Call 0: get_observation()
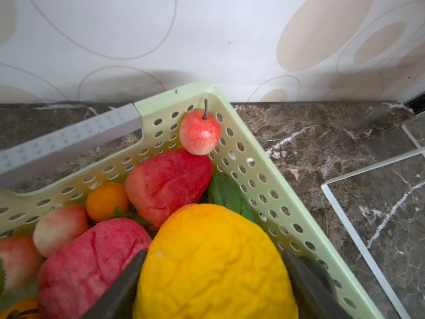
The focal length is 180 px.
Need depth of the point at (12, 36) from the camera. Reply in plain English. The depth is 0.144 m.
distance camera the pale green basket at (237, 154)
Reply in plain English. 0.155 m or so.
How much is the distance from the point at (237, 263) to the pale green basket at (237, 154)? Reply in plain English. It's about 0.098 m.
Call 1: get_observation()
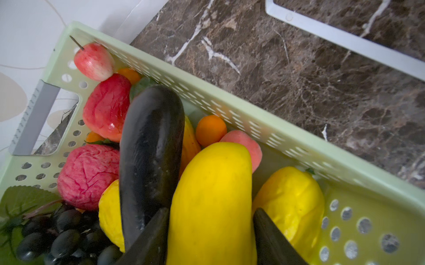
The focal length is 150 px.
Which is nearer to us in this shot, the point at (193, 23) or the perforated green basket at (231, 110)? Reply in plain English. The perforated green basket at (231, 110) is closer.
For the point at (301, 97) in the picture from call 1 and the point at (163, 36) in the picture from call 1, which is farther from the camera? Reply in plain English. That's the point at (163, 36) in the picture from call 1.
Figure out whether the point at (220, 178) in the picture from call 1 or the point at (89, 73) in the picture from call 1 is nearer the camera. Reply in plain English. The point at (220, 178) in the picture from call 1 is closer.
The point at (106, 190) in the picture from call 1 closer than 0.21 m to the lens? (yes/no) yes
